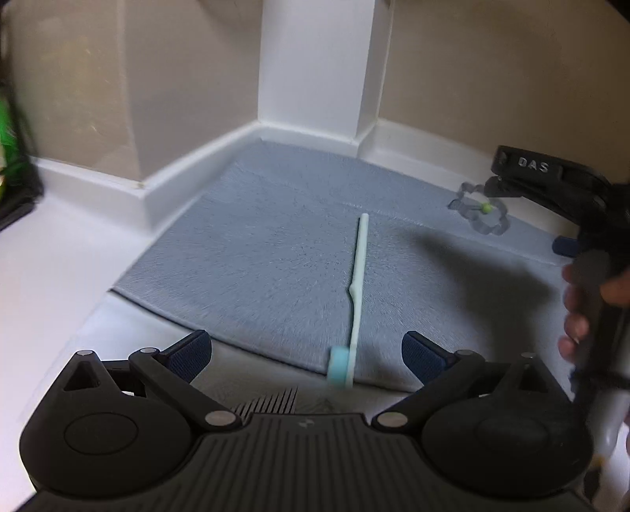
Which is the more faraway one, the point at (193, 345) or the point at (123, 336)? -> The point at (123, 336).
How far away does the point at (510, 106) sit from the point where this was shot? -> About 367 mm.
With the point at (73, 168) as zero, what's the depth of the point at (521, 140)? -> About 123 mm.
distance camera the point at (240, 93) -> About 324 mm.
How far from the camera would you say the point at (432, 318) is? -> About 219 mm.
Estimate the distance that separates the point at (240, 93) and the point at (193, 345). -> About 330 mm.
Compute the norm of the vector from the point at (123, 336) to the point at (521, 140). -> About 625 mm.
dist the point at (432, 318) to the point at (510, 106)? -> About 434 mm.
